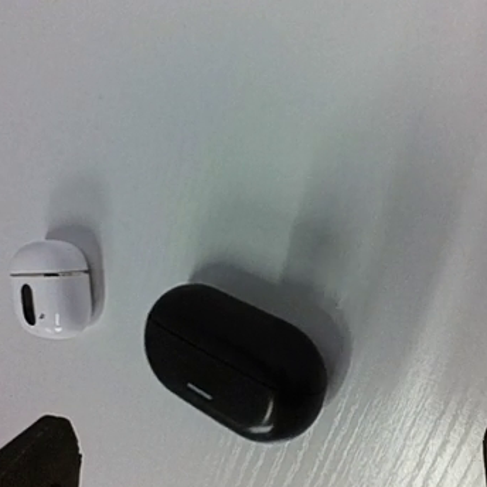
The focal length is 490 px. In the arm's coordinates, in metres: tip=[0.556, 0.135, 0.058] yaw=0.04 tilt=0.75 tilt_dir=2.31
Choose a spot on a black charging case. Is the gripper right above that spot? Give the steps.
Black charging case: at (228, 357)
Going straight down, the gripper lands at: (364, 389)
Gap right in the image: about -0.034 m
Gap up in the image: about 0.011 m
Image right, in the arm's axes = (cos(yaw), sin(yaw)) = (cos(0.04), sin(0.04)) = (0.999, 0.040)
Image up, in the arm's axes = (-sin(yaw), cos(yaw)) = (-0.040, 0.999)
Move = gap right * image right + gap up * image up = -0.034 * (0.999, 0.040) + 0.011 * (-0.040, 0.999) = (-0.034, 0.010) m
Goal = tip + move = (0.556, 0.135) + (-0.034, 0.010) = (0.522, 0.145) m
Length of the move = sqrt((-0.034)^2 + 0.010^2) = 0.035 m
Lined up (within 0.02 m)? 0.035 >= 0.02, so no
